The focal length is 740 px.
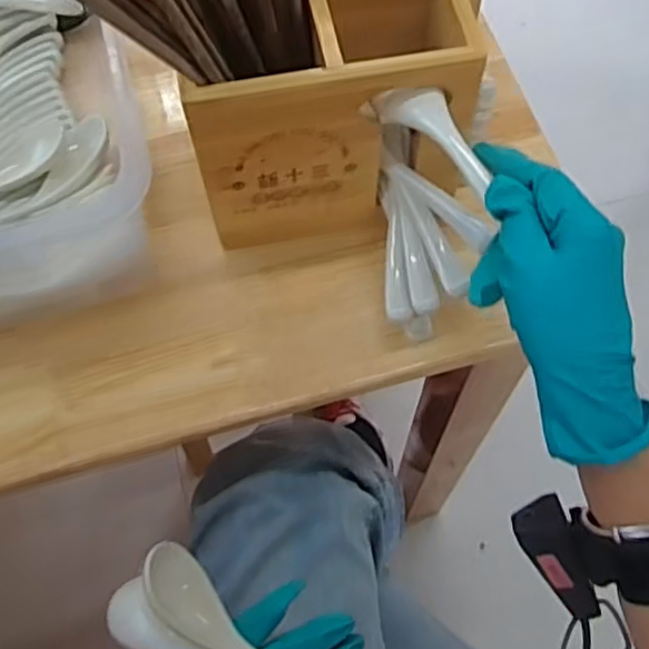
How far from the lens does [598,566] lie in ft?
1.274

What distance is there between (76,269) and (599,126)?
1830mm

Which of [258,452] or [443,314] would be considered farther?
[258,452]

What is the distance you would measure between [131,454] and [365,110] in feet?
0.834

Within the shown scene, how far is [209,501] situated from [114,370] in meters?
0.130

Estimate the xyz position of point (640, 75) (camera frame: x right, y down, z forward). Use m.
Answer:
(0.834, -0.657, 1.951)

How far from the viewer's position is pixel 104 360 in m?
0.490

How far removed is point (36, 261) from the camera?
47.5 cm

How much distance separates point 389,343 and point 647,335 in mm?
1225

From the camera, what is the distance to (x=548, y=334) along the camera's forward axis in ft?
1.169

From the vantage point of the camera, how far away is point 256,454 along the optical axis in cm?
55.8

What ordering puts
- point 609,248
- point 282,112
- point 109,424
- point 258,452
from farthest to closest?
point 258,452, point 109,424, point 282,112, point 609,248

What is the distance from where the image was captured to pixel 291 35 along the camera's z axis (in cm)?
43.0

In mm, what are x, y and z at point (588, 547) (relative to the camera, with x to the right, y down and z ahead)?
(142, 120, 390)

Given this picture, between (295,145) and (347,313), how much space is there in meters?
0.122

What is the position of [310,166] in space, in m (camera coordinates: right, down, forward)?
(-0.009, -0.096, 0.455)

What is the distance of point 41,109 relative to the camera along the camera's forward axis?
56.2 cm

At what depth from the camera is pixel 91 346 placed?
0.495 metres

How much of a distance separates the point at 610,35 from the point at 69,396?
74.69 inches

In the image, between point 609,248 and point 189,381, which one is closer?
point 609,248

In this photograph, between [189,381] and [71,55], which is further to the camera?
[71,55]

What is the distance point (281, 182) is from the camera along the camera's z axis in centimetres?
46.5

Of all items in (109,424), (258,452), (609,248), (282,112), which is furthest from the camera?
(258,452)
